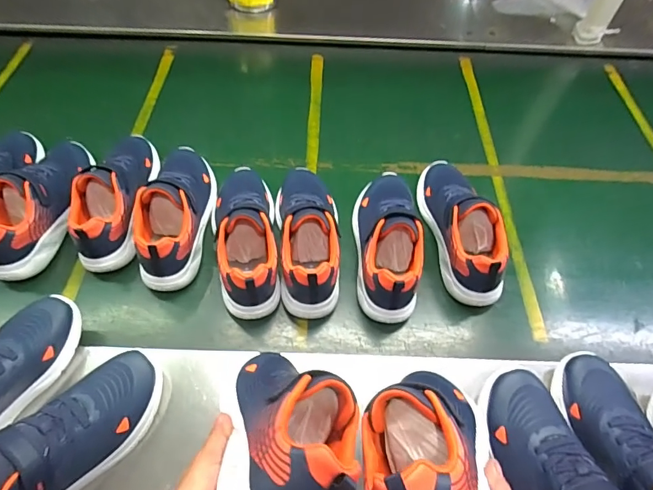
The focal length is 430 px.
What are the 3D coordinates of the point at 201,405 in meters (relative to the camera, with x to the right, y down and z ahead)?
(-0.161, 0.205, 0.538)

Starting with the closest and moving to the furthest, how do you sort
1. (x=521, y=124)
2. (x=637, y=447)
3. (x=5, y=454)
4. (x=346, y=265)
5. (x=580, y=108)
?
1. (x=5, y=454)
2. (x=637, y=447)
3. (x=346, y=265)
4. (x=580, y=108)
5. (x=521, y=124)

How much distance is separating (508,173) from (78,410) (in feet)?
2.51

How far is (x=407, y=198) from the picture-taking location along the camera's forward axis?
69.1 centimetres

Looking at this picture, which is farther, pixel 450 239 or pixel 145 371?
pixel 450 239

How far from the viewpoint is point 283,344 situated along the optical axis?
1.984ft

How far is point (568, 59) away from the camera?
1050 mm

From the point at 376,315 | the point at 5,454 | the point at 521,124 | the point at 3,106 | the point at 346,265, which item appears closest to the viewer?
the point at 5,454

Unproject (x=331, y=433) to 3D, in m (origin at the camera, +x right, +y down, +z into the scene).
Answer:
(0.004, 0.175, 0.394)

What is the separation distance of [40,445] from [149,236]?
1.016 ft

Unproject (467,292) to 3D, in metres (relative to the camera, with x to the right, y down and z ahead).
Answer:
(0.206, 0.070, 0.630)

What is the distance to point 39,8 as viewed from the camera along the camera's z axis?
0.99 metres

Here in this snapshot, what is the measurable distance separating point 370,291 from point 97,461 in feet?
1.25

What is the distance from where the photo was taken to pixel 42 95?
876 mm

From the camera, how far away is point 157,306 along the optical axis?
0.63m

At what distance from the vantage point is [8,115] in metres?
0.82

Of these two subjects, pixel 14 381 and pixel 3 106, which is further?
pixel 3 106

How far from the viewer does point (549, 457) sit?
45.6cm

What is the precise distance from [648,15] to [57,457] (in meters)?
1.43

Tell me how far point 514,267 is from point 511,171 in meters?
0.21

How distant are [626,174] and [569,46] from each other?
374 mm

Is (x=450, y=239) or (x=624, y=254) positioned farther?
(x=624, y=254)

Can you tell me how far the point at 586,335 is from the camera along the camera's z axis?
634 mm
